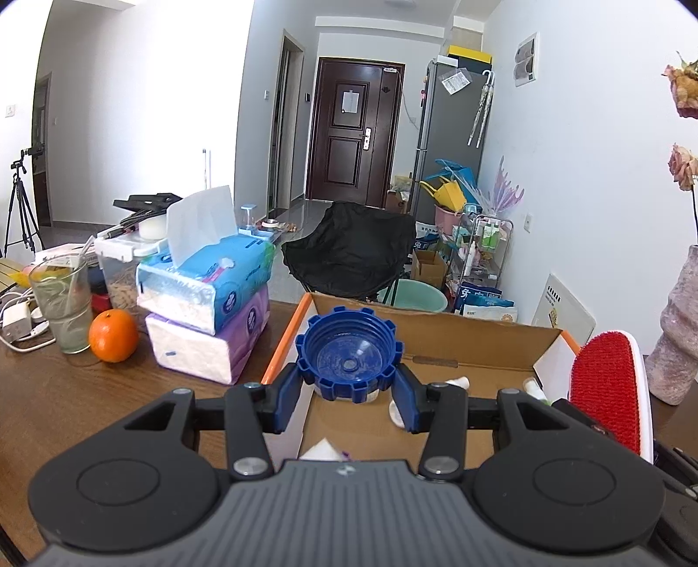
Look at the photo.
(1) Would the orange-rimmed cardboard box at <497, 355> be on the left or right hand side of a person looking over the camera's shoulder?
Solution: right
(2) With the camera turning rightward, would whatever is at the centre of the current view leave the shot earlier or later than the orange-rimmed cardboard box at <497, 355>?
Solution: earlier
